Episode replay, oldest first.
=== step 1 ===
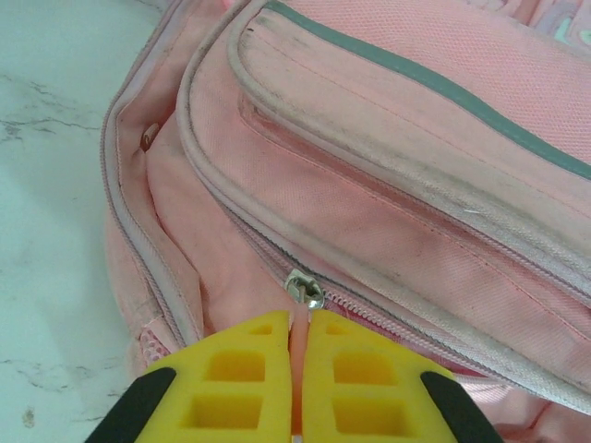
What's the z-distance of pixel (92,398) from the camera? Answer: 0.171 meters
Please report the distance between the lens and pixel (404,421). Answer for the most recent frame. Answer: 0.055 meters
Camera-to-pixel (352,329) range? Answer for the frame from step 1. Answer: 0.079 meters
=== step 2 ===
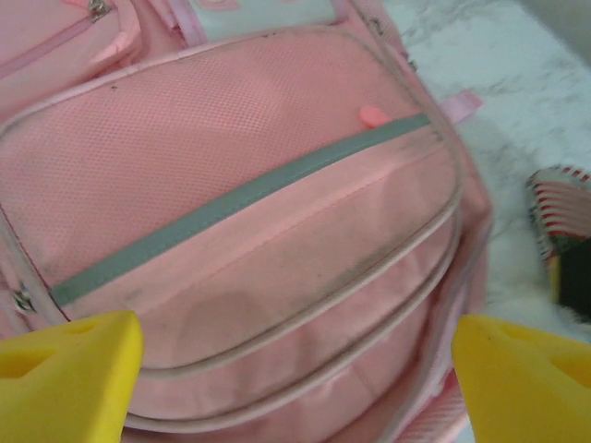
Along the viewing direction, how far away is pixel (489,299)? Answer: 0.293 meters
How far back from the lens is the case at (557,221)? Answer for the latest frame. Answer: 0.306 meters
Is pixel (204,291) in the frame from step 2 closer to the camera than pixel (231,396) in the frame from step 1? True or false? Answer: false
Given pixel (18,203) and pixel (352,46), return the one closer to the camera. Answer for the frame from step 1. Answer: pixel (352,46)
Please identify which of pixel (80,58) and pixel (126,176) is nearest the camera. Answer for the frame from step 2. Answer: pixel (126,176)
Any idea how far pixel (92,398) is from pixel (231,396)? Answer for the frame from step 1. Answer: 0.154 meters
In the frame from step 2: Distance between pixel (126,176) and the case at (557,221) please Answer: 0.334 meters
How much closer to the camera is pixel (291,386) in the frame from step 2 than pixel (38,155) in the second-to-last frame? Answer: 0.026 meters
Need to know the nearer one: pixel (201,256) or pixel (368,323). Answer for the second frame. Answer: pixel (201,256)
